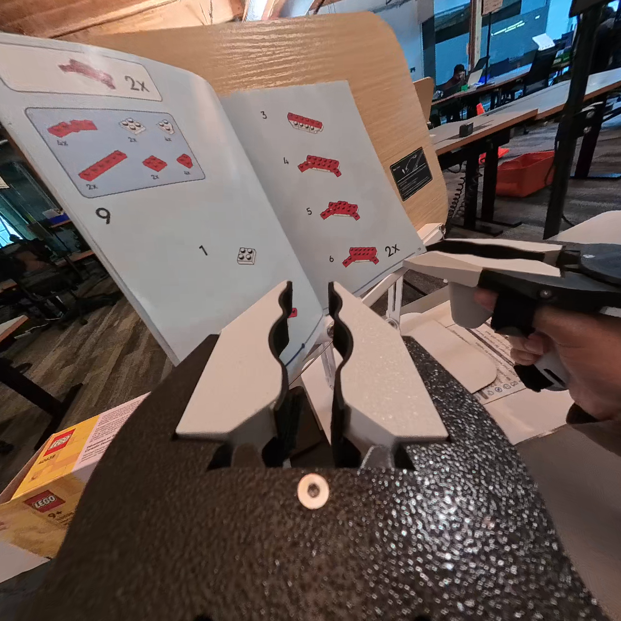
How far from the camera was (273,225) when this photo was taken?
182 millimetres

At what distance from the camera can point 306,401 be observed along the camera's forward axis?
14.48 inches

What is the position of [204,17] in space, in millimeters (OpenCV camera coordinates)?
(-1828, -5059, 4496)

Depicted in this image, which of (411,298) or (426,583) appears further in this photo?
(411,298)

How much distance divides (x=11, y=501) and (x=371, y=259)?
0.348 metres

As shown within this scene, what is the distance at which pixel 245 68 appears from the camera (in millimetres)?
182

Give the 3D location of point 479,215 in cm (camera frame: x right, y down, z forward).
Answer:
(153.7, -86.4, 236.5)

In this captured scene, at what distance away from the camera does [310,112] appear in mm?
200

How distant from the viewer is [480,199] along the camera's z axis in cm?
257.2

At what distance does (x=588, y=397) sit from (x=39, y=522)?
43.6cm

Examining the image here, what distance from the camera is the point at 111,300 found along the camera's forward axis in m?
3.593

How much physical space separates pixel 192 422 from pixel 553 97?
291.7cm

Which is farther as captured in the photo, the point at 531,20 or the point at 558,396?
the point at 531,20

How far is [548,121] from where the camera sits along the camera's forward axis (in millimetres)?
4152

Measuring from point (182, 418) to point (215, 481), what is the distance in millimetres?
22

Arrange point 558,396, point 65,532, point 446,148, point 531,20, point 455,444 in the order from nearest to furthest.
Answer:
1. point 455,444
2. point 65,532
3. point 558,396
4. point 446,148
5. point 531,20

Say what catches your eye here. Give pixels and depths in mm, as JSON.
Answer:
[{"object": "open booklet", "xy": [208, 188], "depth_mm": 149}]

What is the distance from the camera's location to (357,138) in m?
0.225
